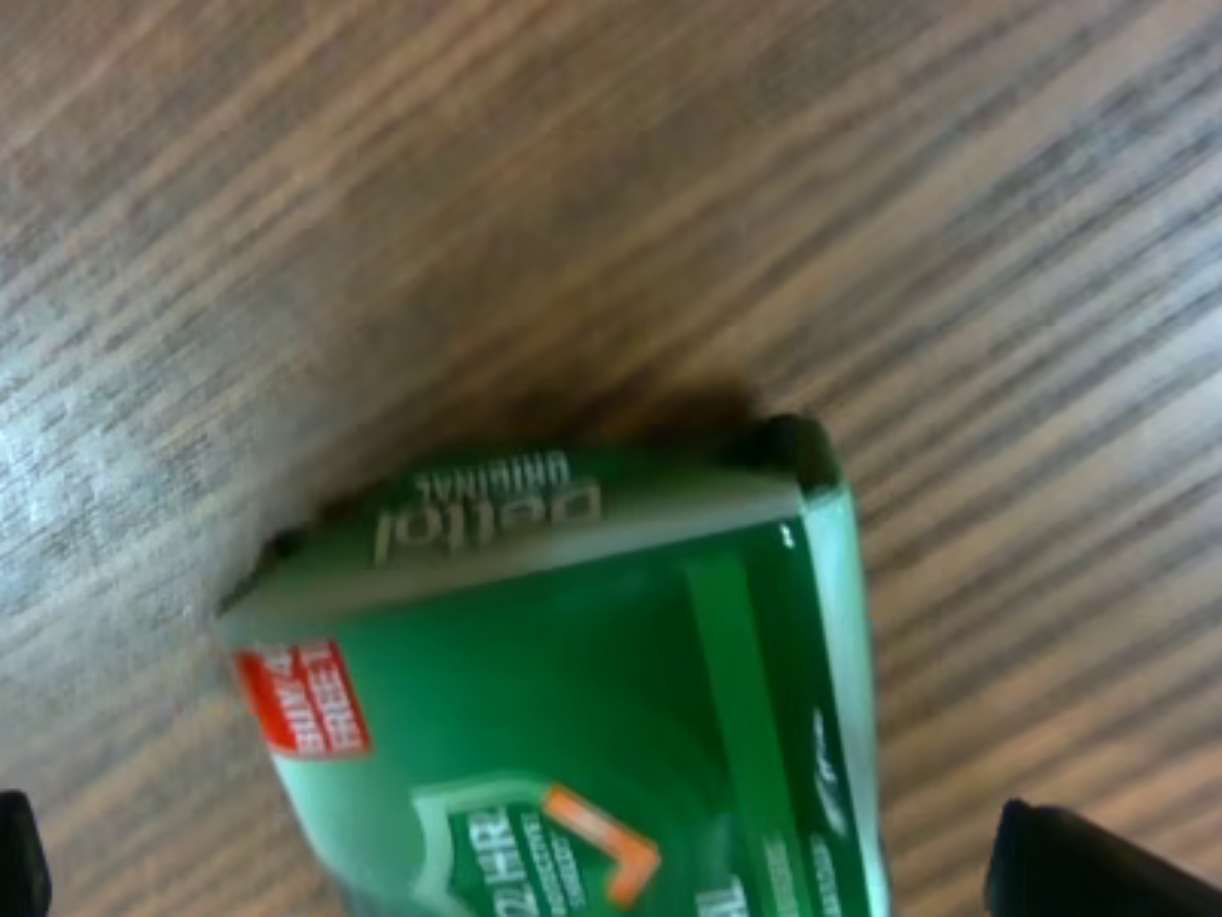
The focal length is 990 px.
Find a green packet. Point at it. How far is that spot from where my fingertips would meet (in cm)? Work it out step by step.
Where the fingertips would meet: at (540, 844), depth ≈ 9.5 cm
Green packet: at (547, 650), depth ≈ 7.8 cm
Ahead = object depth - fingertip depth = 7.8 - 9.5 = -1.7 cm
Right of the fingertips ≈ 0.1 cm
Down from the fingertips ≈ -2.2 cm
Straight-line distance = sqrt(ahead^2 + right^2 + down^2) = sqrt((-1.7)^2 + 0.1^2 + (-2.2)^2) = 2.8 cm
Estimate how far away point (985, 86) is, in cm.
8.8
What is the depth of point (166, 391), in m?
0.10
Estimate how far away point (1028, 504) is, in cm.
10.3
